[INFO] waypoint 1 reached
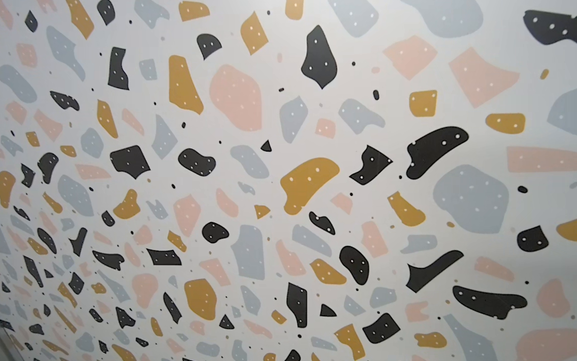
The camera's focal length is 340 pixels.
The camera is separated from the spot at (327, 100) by 300 mm.
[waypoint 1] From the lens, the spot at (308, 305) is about 389 mm away.
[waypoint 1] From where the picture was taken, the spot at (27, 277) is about 651 mm away.
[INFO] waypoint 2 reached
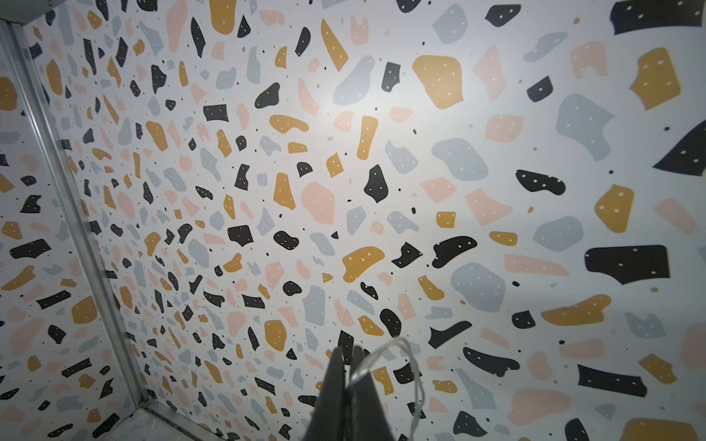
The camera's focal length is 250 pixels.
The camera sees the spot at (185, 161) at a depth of 455 mm.
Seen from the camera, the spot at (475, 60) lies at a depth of 248 mm.
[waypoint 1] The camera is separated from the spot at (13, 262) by 651 mm.
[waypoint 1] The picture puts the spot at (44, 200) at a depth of 542 mm.
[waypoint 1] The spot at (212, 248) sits 428 mm from the camera.
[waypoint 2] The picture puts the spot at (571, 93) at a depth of 223 mm.
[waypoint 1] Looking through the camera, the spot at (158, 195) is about 436 mm away.
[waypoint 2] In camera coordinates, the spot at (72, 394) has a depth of 644 mm.
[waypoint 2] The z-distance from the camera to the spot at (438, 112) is 272 mm.
